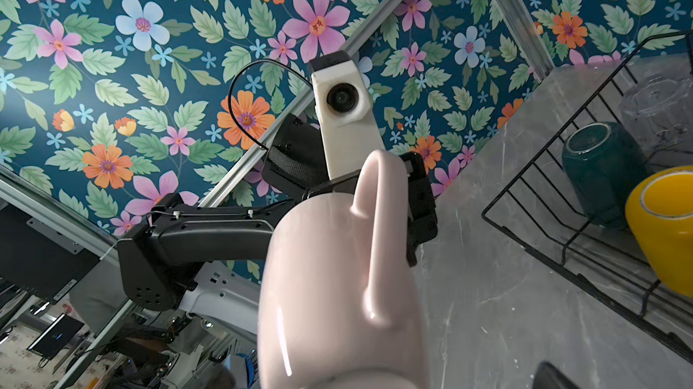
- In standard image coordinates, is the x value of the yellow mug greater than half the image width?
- Yes
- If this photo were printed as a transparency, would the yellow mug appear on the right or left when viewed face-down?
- Left
